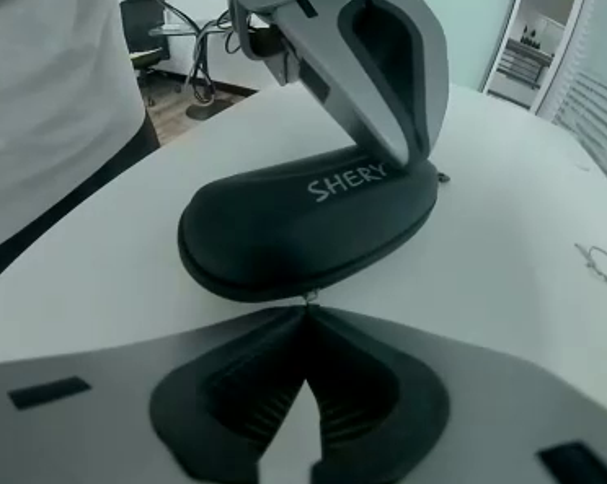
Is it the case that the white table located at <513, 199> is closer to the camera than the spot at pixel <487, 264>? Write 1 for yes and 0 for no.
0

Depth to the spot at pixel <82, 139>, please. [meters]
Its depth is about 0.23 m.

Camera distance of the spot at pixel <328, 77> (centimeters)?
9 cm or so.

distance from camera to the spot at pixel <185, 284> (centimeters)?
It's roughly 16 cm from the lens.

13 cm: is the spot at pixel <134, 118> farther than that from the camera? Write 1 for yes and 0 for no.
1

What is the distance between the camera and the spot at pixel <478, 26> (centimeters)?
It's 91 cm away.

